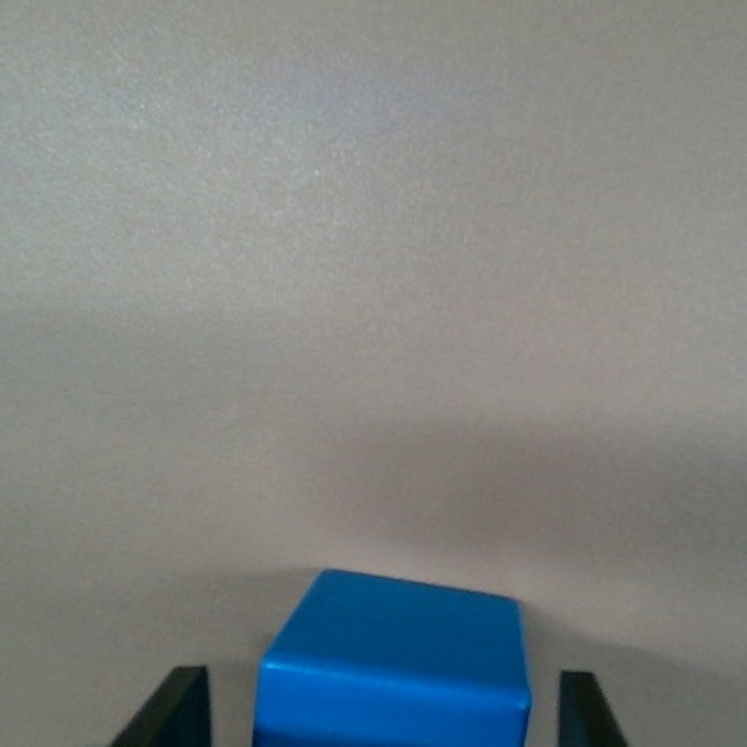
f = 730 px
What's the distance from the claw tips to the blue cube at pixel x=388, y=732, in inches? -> approximately 1.3 in
